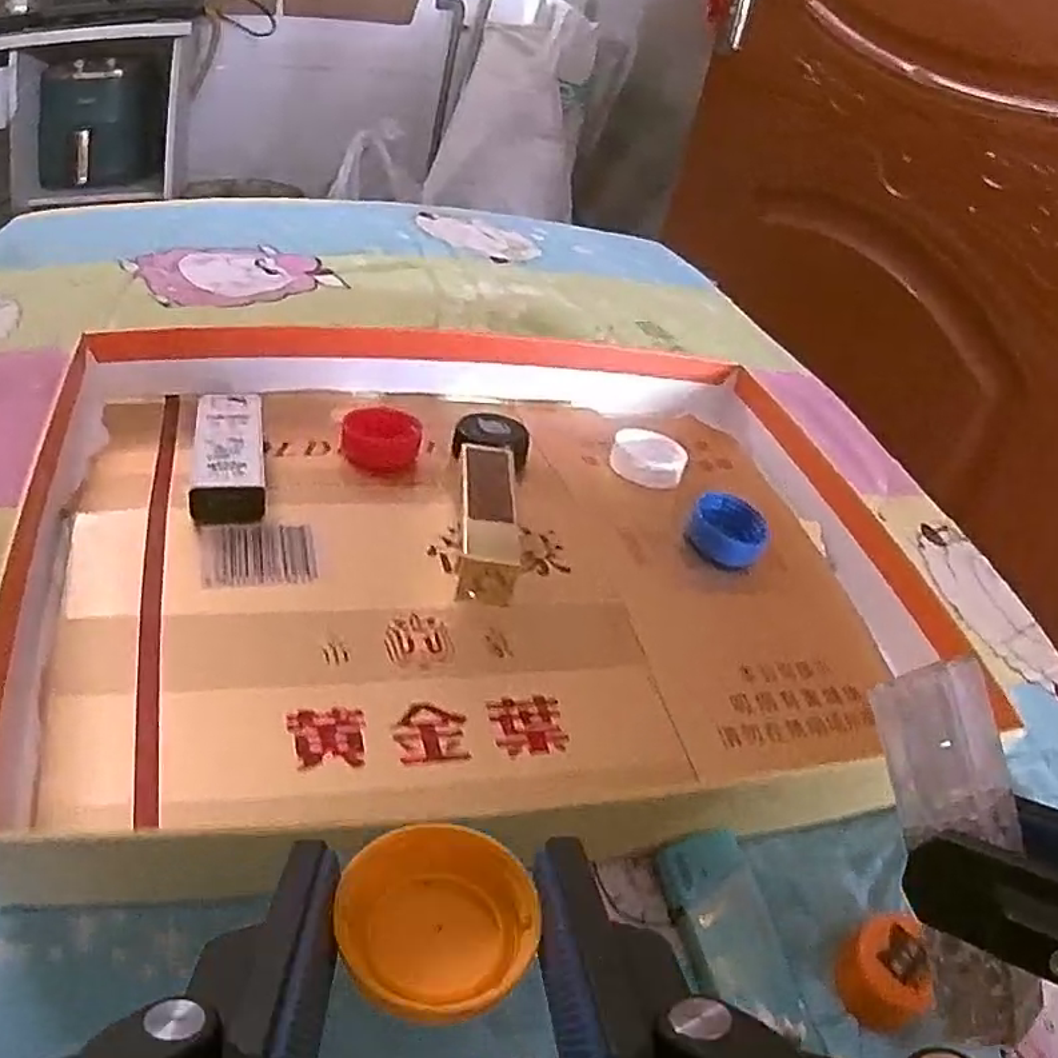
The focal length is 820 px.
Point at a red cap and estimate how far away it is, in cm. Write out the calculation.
Pixel: (383, 440)
Edges: (339, 435), (420, 446)
Size in pixels = sqrt((420 - 339)^2 + (446 - 435)^2) = 82 px
Real size ≈ 3.0 cm
Distance = focal length * real size / size in pixels = 820 * 3.0 / 82 = 30.0 cm
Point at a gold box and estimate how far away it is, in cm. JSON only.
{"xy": [490, 534], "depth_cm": 24.7}
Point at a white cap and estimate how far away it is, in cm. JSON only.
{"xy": [650, 456], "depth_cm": 31.5}
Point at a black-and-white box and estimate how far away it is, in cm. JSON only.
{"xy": [230, 460], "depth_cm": 26.3}
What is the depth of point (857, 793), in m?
0.208
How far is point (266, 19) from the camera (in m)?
1.467
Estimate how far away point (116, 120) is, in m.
1.306
